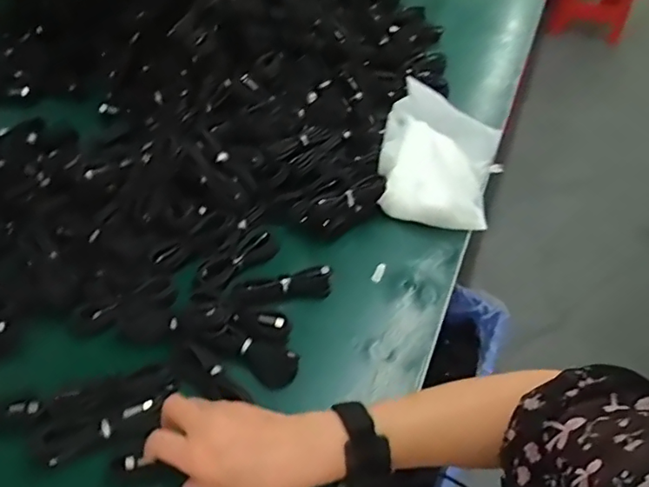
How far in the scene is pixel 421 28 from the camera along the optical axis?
39.33 inches

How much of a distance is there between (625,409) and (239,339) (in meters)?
0.338

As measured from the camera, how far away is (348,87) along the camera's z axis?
0.804 meters

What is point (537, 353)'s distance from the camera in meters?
2.214

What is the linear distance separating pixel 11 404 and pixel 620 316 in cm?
201.6

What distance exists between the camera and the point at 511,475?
377mm

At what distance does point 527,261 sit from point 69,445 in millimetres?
1885

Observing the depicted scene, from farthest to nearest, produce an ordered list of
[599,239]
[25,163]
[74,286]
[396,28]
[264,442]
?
[599,239]
[396,28]
[25,163]
[74,286]
[264,442]

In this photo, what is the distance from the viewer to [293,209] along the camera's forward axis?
0.648 meters

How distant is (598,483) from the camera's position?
30.6 centimetres

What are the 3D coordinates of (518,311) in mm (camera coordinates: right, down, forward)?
(798, 281, 2177)

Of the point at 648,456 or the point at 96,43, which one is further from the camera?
the point at 96,43

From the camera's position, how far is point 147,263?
1.951ft

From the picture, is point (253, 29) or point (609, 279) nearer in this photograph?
point (253, 29)

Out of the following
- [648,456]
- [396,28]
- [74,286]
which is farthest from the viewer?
[396,28]

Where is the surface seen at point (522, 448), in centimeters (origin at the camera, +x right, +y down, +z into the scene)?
(14.1, 14.6, 37.8)

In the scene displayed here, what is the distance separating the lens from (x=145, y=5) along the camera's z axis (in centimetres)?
77.9

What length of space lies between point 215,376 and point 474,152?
49.8cm

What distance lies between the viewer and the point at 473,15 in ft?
4.147

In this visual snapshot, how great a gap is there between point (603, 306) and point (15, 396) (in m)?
2.014

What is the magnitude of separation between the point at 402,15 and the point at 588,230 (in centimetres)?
120.6

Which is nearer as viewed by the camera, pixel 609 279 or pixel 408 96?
pixel 408 96

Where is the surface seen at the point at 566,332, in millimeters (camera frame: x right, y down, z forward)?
(980, 360, 2139)
